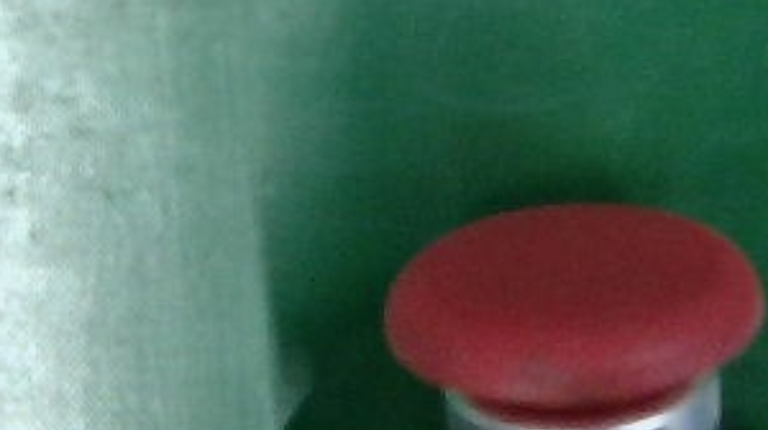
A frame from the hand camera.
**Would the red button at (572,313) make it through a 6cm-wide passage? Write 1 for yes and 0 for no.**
1

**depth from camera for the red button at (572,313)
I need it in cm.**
Somewhere near 12.0cm.

